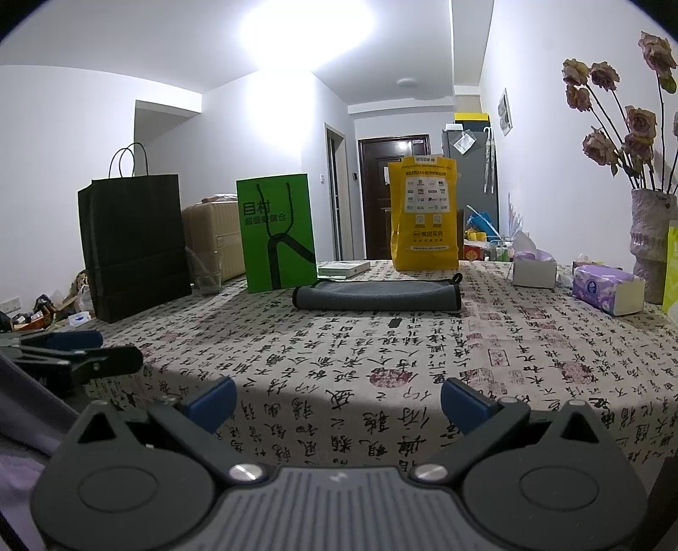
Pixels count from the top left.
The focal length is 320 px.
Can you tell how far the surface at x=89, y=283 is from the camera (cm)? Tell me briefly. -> It's roughly 59.5 centimetres from the lens.
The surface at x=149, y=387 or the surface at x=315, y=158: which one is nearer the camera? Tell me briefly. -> Should be the surface at x=149, y=387.
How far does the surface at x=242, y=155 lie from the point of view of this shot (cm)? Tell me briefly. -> It's roughly 312.9 centimetres from the lens.
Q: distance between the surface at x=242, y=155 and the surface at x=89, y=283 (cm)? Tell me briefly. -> They're about 304.6 centimetres apart.
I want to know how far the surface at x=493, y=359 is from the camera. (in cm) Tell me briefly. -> Approximately 32.9 centimetres.
